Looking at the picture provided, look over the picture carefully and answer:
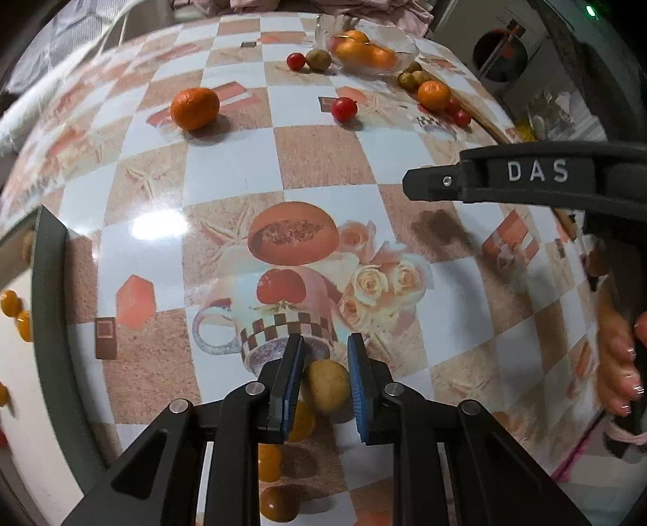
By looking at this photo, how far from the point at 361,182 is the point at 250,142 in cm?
8.5

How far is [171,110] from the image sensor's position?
13.6 cm

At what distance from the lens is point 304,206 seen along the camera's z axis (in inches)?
6.02

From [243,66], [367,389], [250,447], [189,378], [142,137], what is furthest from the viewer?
[243,66]

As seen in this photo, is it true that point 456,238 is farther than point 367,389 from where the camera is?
Yes

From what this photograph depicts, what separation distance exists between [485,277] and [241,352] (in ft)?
0.57

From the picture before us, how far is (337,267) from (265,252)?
4.2 cm

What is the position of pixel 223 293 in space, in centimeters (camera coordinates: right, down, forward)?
(-5.4, 1.6, 12.7)

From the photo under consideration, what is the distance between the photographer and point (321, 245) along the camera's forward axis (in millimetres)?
146

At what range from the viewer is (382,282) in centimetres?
14.6

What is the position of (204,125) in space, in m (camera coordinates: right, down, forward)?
(-0.094, -0.110, 0.163)

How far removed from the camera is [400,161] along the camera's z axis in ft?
0.60

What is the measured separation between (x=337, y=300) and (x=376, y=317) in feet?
0.08

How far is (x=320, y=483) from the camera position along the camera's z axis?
0.330 feet

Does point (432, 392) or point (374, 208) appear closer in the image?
point (432, 392)

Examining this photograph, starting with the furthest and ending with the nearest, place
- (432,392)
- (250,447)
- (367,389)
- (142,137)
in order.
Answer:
(142,137)
(432,392)
(367,389)
(250,447)

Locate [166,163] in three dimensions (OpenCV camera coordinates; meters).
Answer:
(-0.113, -0.073, 0.146)

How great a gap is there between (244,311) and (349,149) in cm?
13.6

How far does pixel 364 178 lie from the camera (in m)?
0.17

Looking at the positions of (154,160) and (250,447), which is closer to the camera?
(250,447)

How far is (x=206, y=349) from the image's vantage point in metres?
0.12

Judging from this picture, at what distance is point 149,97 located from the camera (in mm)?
167

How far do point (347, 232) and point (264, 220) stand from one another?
0.05 m
